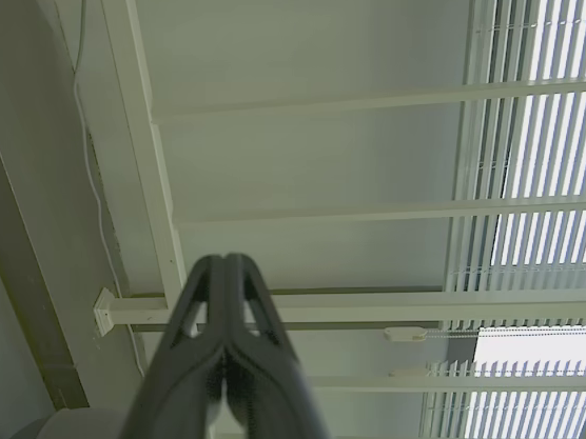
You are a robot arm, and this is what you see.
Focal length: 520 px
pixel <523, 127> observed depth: 36.5 inches
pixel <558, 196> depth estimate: 37.6 inches
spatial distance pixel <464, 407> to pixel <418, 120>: 24.8 inches
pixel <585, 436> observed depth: 45.9 inches
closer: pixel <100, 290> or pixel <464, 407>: pixel <100, 290>
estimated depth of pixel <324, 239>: 45.5 inches
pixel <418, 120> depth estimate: 40.6 inches
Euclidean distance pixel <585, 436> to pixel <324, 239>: 27.2 inches
